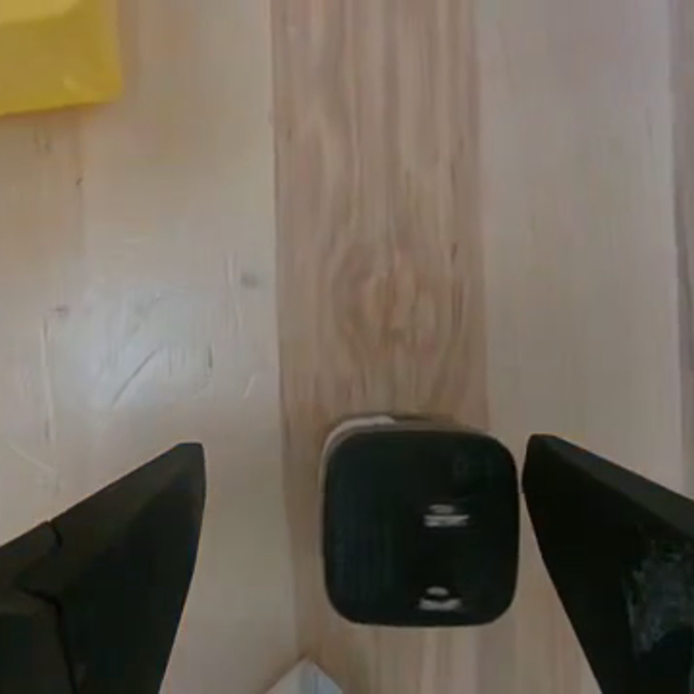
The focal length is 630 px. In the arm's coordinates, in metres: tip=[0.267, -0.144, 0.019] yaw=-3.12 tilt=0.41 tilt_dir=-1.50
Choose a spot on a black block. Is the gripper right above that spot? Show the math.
Black block: at (421, 521)
Where the gripper would land: (372, 461)
Gap right in the picture ≈ 0.008 m
Gap up in the picture ≈ -0.009 m
Picture right, in the arm's axes = (cos(yaw), sin(yaw)) = (cos(-3.12), sin(-3.12)) = (-1.000, -0.022)
Picture up, in the arm's axes = (-sin(yaw), cos(yaw)) = (0.022, -1.000)
Move = gap right · picture right + gap up · picture up = 0.008 · (-1.000, -0.022) + (-0.009) · (0.022, -1.000) = (-0.008, 0.009) m
Goal = tip + move = (0.267, -0.144) + (-0.008, 0.009) = (0.259, -0.135) m
Length of the move = √((-0.008)² + 0.009²) = 0.012 m
Lined up (within 0.02 m)? 0.012 < 0.02, so yes
